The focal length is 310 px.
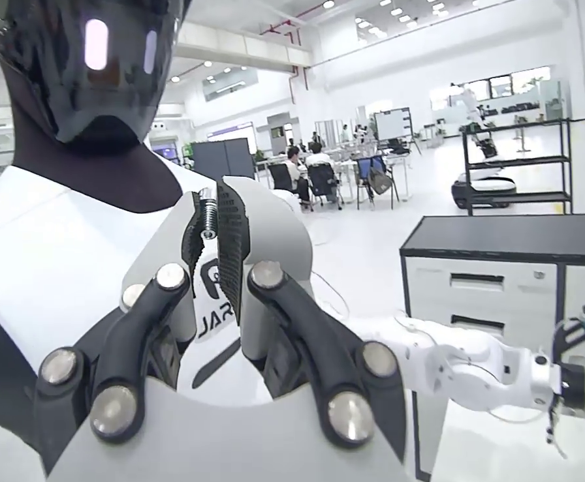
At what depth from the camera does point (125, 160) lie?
0.288 meters

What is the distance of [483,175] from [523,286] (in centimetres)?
359.1

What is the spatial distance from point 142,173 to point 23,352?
0.178 meters

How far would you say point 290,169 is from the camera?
499.6 centimetres

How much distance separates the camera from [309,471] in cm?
5.7

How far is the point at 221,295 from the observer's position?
10.73 inches

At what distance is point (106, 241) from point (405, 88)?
7.386 metres

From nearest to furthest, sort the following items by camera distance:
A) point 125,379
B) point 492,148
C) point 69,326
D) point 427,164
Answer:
point 125,379
point 69,326
point 492,148
point 427,164

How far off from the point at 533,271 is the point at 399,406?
3.314 feet

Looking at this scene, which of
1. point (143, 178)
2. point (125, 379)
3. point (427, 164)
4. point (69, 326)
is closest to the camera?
point (125, 379)

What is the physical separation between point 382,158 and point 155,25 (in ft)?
16.856

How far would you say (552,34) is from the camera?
531.0 centimetres

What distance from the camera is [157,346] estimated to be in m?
0.077

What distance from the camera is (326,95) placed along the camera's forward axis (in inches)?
276.34

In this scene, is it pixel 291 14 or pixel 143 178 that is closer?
pixel 143 178

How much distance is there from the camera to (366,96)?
6.801 metres

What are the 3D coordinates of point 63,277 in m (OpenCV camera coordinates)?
(-0.165, 0.028, 0.207)

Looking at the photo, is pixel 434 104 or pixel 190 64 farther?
pixel 434 104

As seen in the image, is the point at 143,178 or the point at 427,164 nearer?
the point at 143,178

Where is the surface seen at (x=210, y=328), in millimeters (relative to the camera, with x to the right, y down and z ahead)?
(-69, 71, 259)

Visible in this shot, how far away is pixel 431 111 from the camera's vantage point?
6382 mm

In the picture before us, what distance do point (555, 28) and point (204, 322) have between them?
7665mm

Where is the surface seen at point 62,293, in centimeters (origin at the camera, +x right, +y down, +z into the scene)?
(-16.2, 3.8, 20.3)
